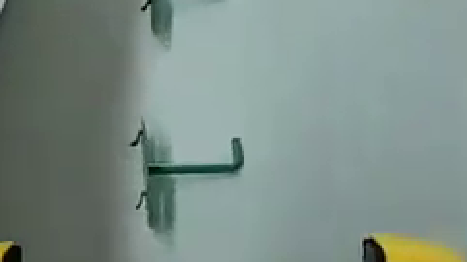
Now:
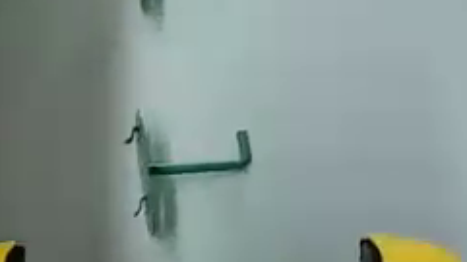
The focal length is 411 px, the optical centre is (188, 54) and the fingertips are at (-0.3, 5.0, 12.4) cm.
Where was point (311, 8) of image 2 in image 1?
[306, 28]
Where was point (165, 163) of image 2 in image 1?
[166, 164]
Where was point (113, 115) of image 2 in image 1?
[122, 122]
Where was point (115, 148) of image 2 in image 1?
[122, 151]
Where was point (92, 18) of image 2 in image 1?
[107, 37]
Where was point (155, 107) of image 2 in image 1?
[160, 116]
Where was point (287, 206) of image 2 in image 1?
[277, 207]
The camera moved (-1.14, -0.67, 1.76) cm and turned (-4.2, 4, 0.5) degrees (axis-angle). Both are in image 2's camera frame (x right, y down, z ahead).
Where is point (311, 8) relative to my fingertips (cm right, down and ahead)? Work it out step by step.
In image 1: (306, 28)
Lens distortion: small
With the camera's turn undone = (306, 28) rotated by (4.2, -4, -0.5) degrees = (276, -3)
Disparity in x = 276 - 311 = -35 px
Pixels from centre = 276 - 188 = 88 px
Depth = (focal length × move right - pixels from centre × move ahead) / disparity = (411 × (-1.14) - 88 × 1.76) / (-35) = (-468.54 - 154.88) / (-35) = -623.42 / (-35) = 17.8 cm
Right of the camera ≈ 5.5 cm
Down from the camera ≈ -2.1 cm
Offset = (right, down, depth) - fingertips = (5.5, -2.1, 17.8) - (-0.3, 5.0, 12.4) = (5.8, -7.1, 5.4) cm
Would closing now pinch that exact spot? no
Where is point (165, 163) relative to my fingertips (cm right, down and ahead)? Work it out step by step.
In image 1: (166, 164)
Lens distortion: small
With the camera's turn undone = (166, 164) rotated by (4.2, -4, -0.5) degrees = (138, 133)
Disparity in y = 133 - 163 = -30 px
Pixels from centre = 133 - 54 = 79 px
Depth = (focal length × move down - pixels from centre × move ahead) / disparity = (411 × (-0.67) - 79 × 1.76) / (-30) = (-275.37 - 139.04) / (-30) = -414.41 / (-30) = 13.8 cm
Right of the camera = (x - centre x) × depth / focal length = (165 - 188) × 13.8 / 411 = -0.8 cm
Down from the camera = (y - centre y) × depth / focal length = (163 - 54) × 13.8 / 411 = 3.7 cm
Offset = (right, down, depth) - fingertips = (-0.8, 3.7, 13.8) - (-0.3, 5.0, 12.4) = (-0.5, -1.3, 1.4) cm
Would closing now pinch that exact spot? maybe
